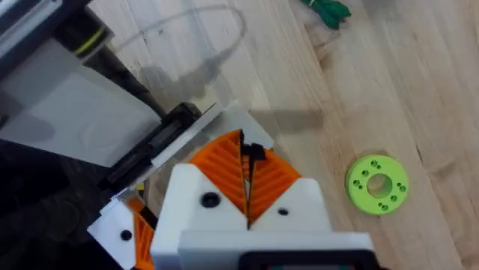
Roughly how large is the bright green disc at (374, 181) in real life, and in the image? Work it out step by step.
Real size ≈ 9.1 cm
Endpoints: (355, 162), (399, 205)
Size in pixels = sqrt((399 - 355)^2 + (205 - 162)^2) = 62 px
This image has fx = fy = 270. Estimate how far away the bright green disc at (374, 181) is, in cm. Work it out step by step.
Depth = focal length * real size / size in pixels = 270 * 9.1 / 62 = 39.6 cm
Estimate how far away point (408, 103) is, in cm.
41.2
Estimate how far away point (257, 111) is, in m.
0.413
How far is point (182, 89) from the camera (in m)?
0.412
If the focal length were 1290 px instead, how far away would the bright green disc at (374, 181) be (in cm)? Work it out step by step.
Depth = focal length * real size / size in pixels = 1290 * 9.1 / 62 = 189.3 cm
